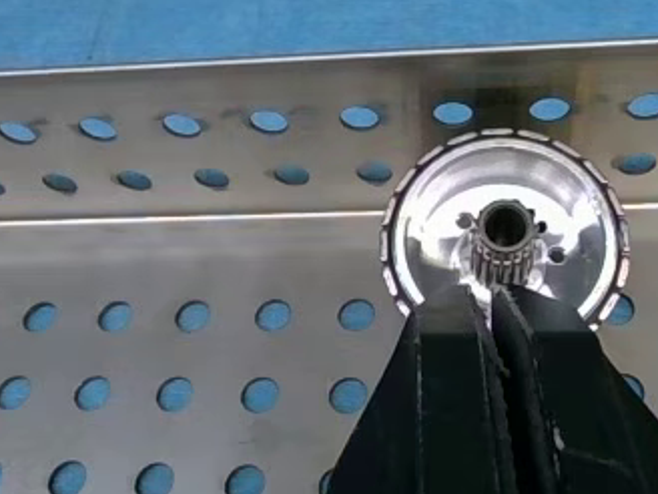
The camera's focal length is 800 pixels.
Give the depth of the small shiny metal roller at (504, 248) relative to the camera. Report lengths in centimetres. Just the number.
10.8

Using depth, how far is the surface at (195, 346) from the surface at (474, 167)? Report lengths in centimetres. Just the number.
5.4

Please report the distance between the lens and the surface at (305, 492). Report lengths in centimetres. Just the number.
11.8

Out of the surface at (195, 346) and the surface at (580, 241), which one is the farther away?
surface at (195, 346)

Determine the distance from the surface at (360, 368) to the small shiny metal roller at (504, 248). Report lengths in centimetres. Just the number.
3.3

